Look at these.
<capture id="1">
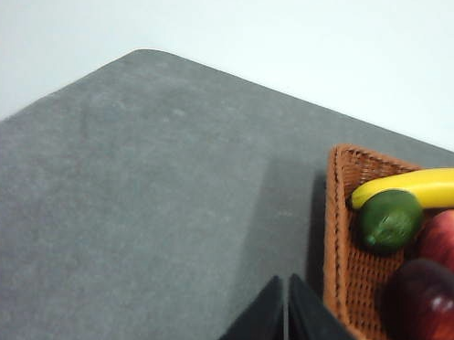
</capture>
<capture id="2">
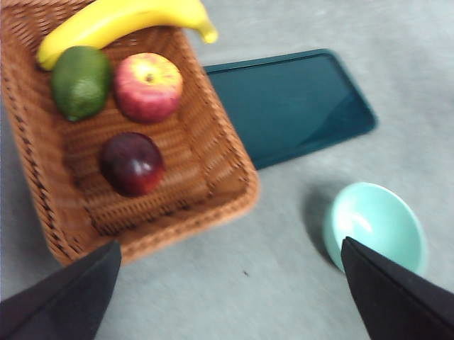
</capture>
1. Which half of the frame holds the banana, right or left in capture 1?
right
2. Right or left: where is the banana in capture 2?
left
